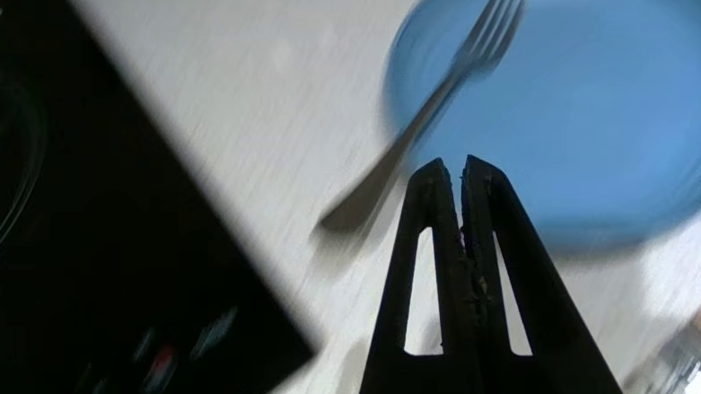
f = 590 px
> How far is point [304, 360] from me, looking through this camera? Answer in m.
It's 0.291 m away.
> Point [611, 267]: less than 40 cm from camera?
Yes.
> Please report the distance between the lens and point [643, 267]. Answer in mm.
Somewhere near 279 mm.
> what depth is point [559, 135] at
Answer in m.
0.322 m.
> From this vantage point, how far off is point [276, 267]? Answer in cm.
32.0 cm from the camera.
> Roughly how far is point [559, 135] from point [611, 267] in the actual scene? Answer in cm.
I get 8.2 cm.
